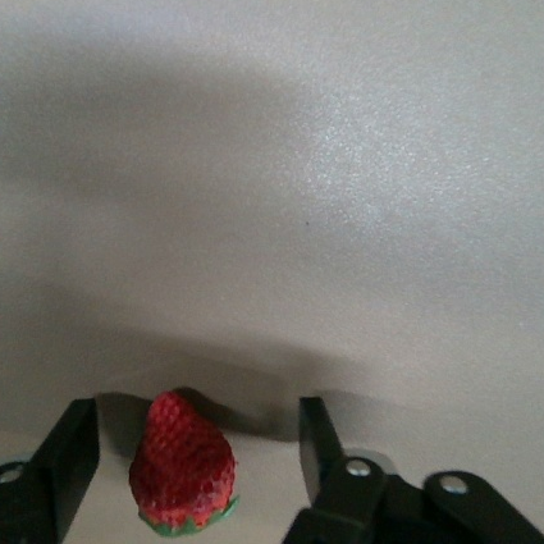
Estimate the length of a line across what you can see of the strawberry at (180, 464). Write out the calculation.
Actual size ~ 2.9 cm
Edge pixels: (132, 464), (234, 464)
Size in the image = 234 - 132 = 102 px
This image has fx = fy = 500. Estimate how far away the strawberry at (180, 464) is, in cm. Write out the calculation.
Distance from the camera = focal length * actual size / size in the image = 500 * 2.9 / 102 = 14.2 cm
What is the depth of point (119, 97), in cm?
13.7
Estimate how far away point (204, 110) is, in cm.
13.8
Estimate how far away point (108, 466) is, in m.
0.161
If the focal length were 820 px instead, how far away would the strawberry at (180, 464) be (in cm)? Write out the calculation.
Distance from the camera = focal length * actual size / size in the image = 820 * 2.9 / 102 = 23.3 cm
